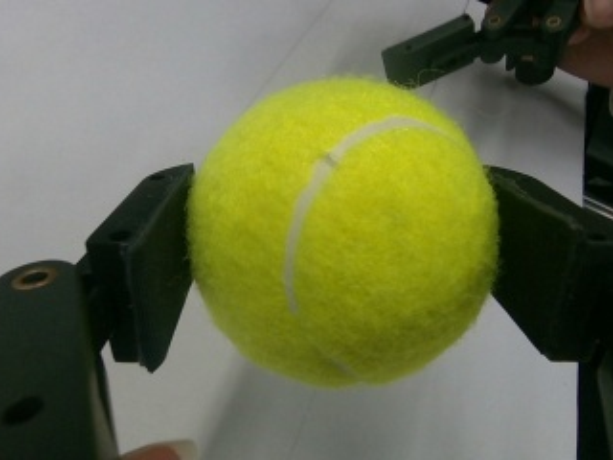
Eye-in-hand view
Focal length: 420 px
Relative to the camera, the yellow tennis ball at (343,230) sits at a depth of eight centimetres.
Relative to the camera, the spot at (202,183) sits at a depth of nine centimetres.
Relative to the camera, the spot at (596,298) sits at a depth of eight centimetres.
